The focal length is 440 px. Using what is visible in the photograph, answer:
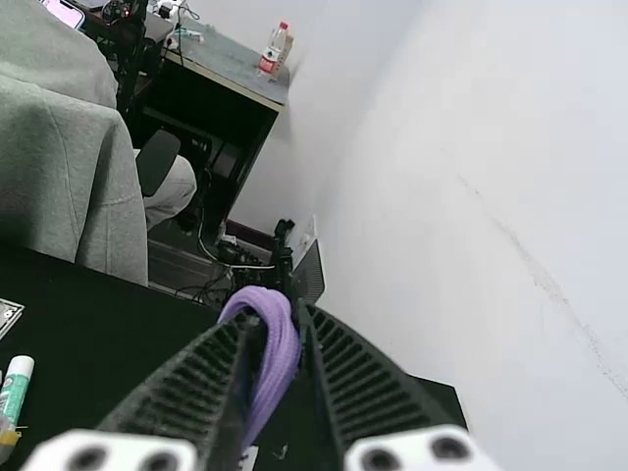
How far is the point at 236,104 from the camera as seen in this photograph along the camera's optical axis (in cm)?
195.0

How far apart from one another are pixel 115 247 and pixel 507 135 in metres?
0.77

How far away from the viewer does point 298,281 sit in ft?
6.11

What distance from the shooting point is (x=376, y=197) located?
1450 mm

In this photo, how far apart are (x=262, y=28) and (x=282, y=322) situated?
7.042ft

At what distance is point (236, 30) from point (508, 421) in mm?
1929

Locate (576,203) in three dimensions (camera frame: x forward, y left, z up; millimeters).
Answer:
(686, -415, 42)

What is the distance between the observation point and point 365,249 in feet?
4.54

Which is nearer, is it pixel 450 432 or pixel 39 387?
pixel 450 432

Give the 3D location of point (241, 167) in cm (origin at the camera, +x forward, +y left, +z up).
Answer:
(217.3, 32.1, 31.2)

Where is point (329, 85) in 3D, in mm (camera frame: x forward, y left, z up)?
(2024, -100, 662)

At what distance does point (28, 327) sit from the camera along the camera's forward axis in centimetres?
47.9

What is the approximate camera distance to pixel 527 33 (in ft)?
3.18

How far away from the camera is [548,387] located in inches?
24.47

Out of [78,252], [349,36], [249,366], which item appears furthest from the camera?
[349,36]

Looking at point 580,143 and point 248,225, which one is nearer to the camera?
point 580,143

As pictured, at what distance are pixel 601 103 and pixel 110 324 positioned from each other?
0.79 m

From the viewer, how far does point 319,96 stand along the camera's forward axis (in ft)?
6.75

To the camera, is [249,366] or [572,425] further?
[572,425]

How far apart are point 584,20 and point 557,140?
239 mm

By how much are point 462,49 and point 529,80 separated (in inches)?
16.31

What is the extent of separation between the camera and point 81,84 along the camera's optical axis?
570mm

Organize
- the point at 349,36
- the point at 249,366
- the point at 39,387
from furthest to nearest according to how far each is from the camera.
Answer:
the point at 349,36 > the point at 39,387 > the point at 249,366
